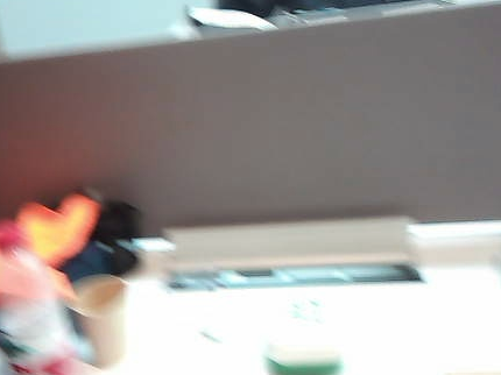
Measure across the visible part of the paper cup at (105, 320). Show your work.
Real span ≈ 5.2 cm
Opposite edges: (78, 320), (123, 321)
Apparent span = √((123 - 78)² + (321 - 320)²) = 45 px
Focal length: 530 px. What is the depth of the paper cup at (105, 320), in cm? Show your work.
Depth = focal length · real span / apparent span = 530 · 5.2 / 45 = 61.2 cm
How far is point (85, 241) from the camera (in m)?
0.778
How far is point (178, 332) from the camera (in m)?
0.700
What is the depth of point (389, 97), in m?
0.727
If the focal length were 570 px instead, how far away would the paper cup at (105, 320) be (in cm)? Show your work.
Depth = focal length · real span / apparent span = 570 · 5.2 / 45 = 65.9 cm
